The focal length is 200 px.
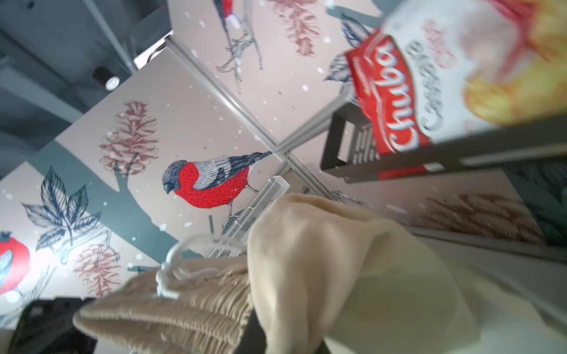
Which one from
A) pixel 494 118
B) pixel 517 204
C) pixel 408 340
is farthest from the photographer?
pixel 517 204

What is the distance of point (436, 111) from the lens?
0.633ft

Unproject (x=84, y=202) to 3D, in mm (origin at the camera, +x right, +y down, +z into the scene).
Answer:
(-599, 79, 599)

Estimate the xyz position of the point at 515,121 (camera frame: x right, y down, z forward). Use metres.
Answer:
(0.166, -0.036, 0.142)

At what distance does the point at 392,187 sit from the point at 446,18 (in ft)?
1.509

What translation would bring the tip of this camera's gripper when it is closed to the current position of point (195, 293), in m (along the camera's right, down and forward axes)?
(-0.066, 0.035, 0.058)

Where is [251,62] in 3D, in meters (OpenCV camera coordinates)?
(-0.087, -0.290, 0.550)

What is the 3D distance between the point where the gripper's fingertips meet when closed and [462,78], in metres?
0.216

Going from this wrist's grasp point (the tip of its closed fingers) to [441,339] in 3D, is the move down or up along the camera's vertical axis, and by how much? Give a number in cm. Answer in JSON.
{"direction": "down", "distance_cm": 3.2}

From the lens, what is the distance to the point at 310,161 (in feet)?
2.461

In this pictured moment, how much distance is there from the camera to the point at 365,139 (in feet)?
1.201

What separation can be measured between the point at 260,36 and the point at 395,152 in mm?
401

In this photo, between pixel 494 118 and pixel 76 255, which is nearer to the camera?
pixel 494 118

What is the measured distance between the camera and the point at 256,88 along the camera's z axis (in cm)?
61.7

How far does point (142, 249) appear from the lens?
0.638 m

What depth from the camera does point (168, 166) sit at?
0.683m

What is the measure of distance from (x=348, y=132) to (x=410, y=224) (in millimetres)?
404

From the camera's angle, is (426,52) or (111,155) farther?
(111,155)

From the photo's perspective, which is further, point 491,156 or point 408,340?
point 491,156

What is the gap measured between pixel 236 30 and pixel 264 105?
21.4 cm

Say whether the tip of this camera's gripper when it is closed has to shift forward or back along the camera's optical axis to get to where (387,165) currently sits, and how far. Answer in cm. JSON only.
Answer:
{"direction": "forward", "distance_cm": 15.4}

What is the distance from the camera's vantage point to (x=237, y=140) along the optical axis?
0.767 m

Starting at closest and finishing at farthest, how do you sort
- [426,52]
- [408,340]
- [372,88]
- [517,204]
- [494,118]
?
[408,340], [494,118], [426,52], [372,88], [517,204]

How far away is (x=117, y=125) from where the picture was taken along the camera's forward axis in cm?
64.3

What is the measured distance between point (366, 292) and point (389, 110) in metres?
0.216

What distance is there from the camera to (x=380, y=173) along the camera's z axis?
27.1cm

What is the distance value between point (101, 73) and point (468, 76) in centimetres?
286.4
